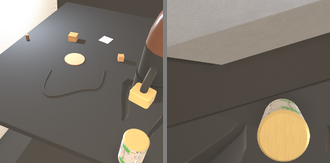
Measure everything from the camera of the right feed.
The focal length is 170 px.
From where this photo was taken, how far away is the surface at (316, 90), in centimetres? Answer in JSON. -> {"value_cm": 31.7}
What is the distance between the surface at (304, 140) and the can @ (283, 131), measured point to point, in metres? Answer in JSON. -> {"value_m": 0.032}
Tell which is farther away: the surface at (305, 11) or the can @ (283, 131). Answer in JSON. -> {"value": "surface at (305, 11)"}
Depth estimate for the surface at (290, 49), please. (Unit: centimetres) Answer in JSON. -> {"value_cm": 95.0}
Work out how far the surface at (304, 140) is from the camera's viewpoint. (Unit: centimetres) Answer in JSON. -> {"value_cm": 22.0}
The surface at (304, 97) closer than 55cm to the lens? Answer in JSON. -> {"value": true}
